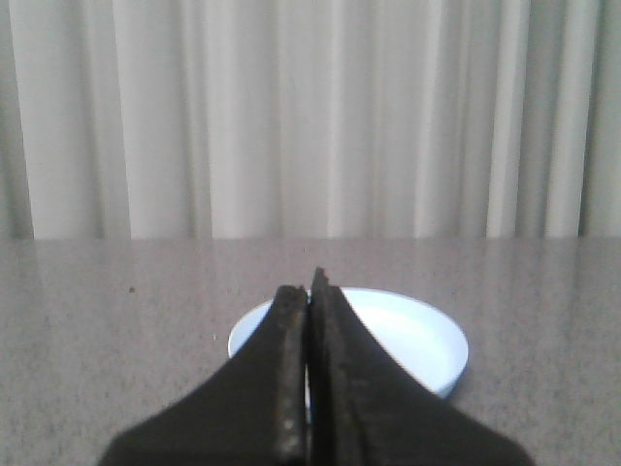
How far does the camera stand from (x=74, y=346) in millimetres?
417

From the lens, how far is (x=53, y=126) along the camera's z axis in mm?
715

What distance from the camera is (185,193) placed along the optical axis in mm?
742

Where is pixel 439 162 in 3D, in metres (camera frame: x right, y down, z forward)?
(0.188, -0.072, 0.703)

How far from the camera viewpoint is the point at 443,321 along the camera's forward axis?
1.326 ft

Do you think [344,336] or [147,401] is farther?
[147,401]

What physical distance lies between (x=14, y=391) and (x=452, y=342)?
33.2 cm

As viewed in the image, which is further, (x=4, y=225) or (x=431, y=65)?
(x=4, y=225)

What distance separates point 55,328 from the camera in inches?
17.79

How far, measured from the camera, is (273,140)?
28.29 inches

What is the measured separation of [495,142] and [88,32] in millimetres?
615

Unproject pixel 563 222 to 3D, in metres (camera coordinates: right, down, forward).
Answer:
(0.376, 0.017, 0.717)

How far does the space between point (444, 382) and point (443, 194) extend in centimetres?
41.8

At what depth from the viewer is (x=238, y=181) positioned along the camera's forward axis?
28.27 inches

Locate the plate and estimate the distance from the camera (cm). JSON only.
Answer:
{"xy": [408, 335], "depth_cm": 41.7}

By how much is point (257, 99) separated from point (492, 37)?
0.34 metres

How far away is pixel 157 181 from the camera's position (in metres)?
0.73

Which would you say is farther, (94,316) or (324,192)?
(324,192)
